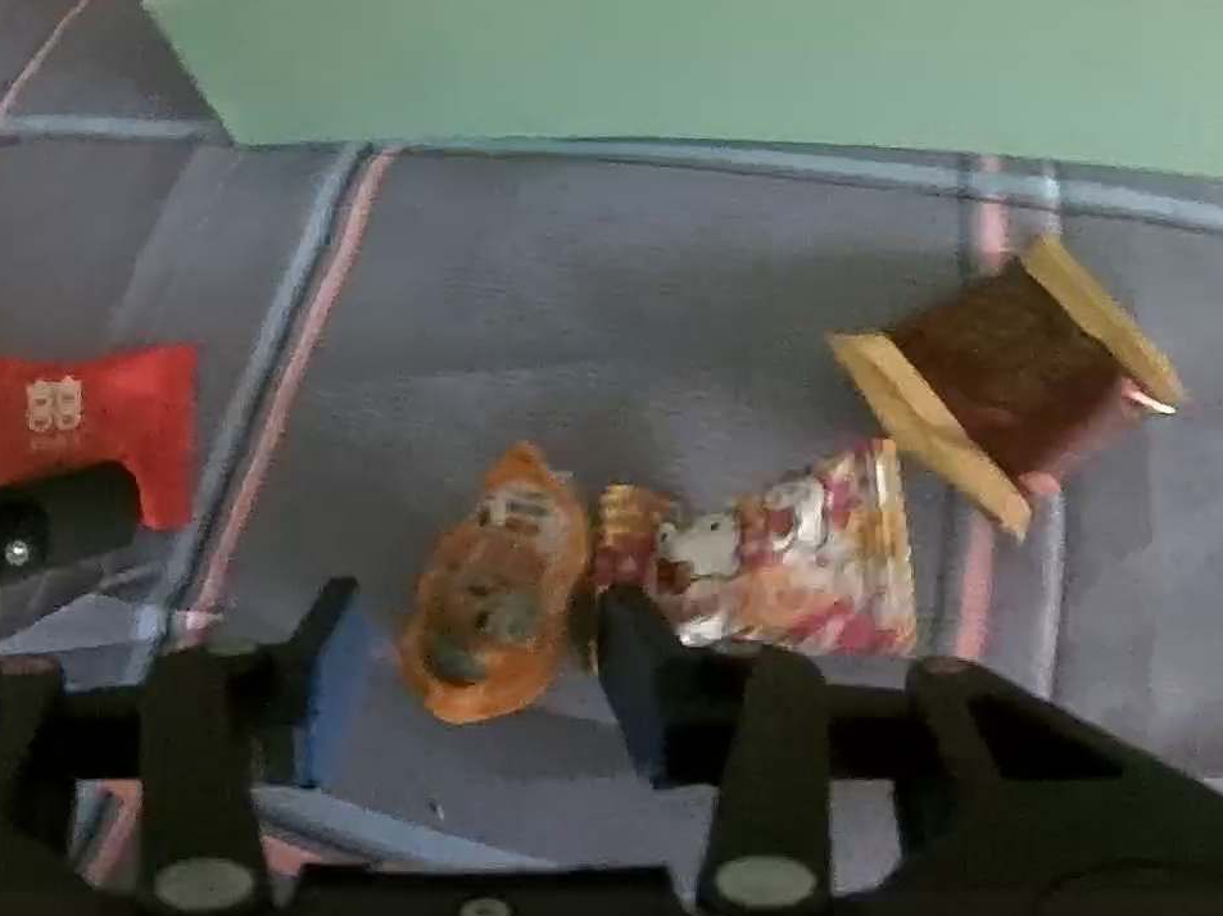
deeper object, the red snack packet at <53, 425> vs the orange packet at <496, 620>	The red snack packet.
the orange packet at <496, 620> width across	24 mm.
nearer of the mint-green box at <762, 67> and the brown bar at <1010, 372>	The brown bar.
the white-and-pink packet at <777, 567> depth from viewpoint	155 mm.
Distance (the orange packet at <496, 620>, the white-and-pink packet at <777, 567>)	51 mm.
